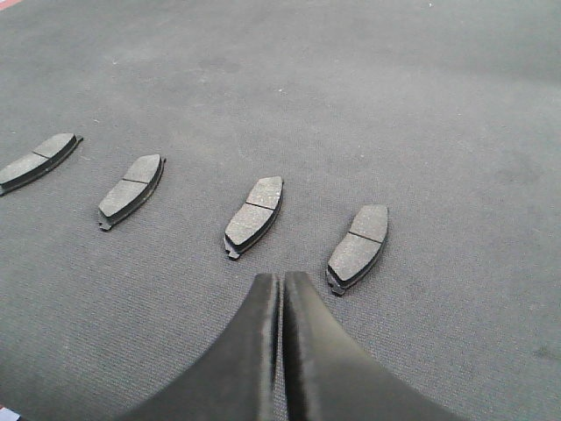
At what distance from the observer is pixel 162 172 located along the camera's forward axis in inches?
19.49

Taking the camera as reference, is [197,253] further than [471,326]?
Yes

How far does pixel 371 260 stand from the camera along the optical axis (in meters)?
0.384

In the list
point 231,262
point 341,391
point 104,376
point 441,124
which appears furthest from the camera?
point 441,124

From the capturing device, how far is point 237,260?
40.3cm

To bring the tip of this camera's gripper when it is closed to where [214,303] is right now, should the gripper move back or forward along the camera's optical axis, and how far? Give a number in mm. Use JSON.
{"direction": "forward", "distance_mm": 251}

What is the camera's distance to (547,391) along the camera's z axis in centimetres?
31.2

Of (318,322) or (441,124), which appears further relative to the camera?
(441,124)

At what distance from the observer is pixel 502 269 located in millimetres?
388

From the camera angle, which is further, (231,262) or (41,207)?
(41,207)

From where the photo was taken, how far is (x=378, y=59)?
2.240ft

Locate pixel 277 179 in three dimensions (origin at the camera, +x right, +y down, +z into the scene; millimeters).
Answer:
(-3, -19, 466)

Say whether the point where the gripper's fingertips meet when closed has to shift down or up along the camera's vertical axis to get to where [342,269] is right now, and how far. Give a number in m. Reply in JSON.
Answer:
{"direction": "down", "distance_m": 0.033}

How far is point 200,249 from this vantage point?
16.28 inches

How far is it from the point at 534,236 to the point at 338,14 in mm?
568

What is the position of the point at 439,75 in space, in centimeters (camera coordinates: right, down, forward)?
(23.4, -17.8, 64.3)

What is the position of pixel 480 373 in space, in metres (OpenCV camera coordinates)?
(0.147, 0.130, 0.323)

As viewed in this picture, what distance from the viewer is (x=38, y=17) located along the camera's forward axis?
2.737 ft

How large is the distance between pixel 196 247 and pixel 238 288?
0.211ft

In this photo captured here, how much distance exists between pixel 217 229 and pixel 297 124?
198 millimetres

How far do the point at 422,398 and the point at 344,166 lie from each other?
44.0 cm

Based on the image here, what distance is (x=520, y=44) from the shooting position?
0.713m

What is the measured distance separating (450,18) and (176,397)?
2.857 ft

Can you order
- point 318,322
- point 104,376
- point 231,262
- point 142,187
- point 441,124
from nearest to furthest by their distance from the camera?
point 318,322, point 104,376, point 231,262, point 142,187, point 441,124

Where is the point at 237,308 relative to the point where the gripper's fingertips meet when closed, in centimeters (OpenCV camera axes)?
(-3.6, 6.4, 24.6)

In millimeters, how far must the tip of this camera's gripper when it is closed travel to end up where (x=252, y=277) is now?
273

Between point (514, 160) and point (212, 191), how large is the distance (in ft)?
1.120
